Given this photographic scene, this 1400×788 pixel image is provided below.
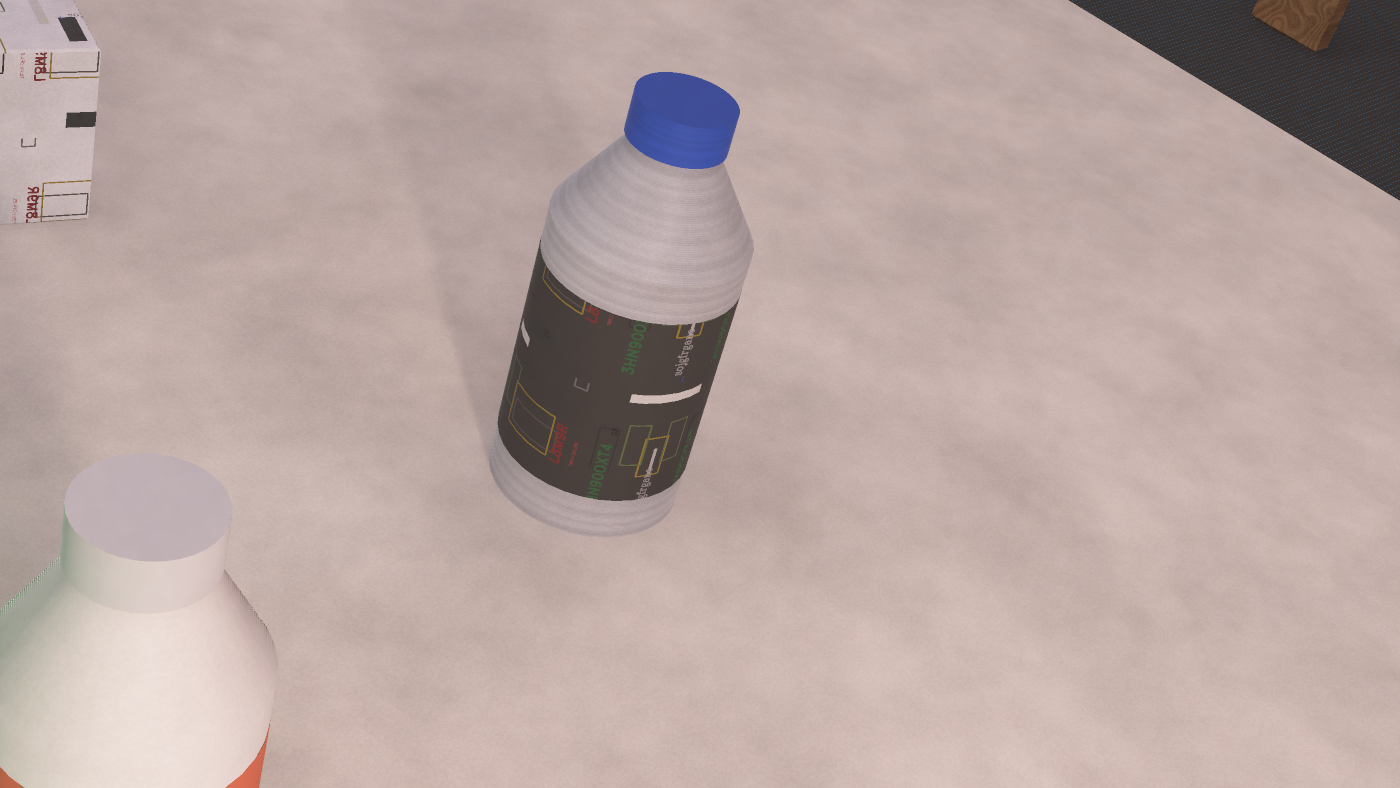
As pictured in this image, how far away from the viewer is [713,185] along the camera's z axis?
1.783ft

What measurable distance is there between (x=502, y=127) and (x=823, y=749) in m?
0.329

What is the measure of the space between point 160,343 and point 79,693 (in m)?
0.272

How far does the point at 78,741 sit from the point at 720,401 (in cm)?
33.5

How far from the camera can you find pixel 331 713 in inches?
20.15

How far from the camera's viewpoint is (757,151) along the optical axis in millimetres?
814

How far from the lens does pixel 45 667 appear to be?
0.361 m

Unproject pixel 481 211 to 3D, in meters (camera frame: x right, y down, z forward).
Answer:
(-0.081, -0.068, 0.724)

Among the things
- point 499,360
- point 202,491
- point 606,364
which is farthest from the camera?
point 499,360

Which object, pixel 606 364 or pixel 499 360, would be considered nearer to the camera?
pixel 606 364

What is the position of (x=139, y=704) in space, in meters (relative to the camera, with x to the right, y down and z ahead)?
(-0.103, 0.057, 0.361)

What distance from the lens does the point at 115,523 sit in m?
0.354

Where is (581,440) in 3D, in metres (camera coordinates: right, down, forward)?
(-0.035, 0.014, 0.572)

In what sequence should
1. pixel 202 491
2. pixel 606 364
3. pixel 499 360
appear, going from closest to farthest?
pixel 202 491
pixel 606 364
pixel 499 360

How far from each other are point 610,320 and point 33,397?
0.582 feet

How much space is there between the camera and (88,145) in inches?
25.19

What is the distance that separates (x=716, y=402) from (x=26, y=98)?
0.244 metres

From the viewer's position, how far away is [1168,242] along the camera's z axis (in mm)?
841

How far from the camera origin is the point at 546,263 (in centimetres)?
55.7

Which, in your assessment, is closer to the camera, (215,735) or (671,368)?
(215,735)

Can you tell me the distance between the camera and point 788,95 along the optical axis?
862 millimetres

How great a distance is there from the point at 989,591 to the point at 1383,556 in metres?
0.166
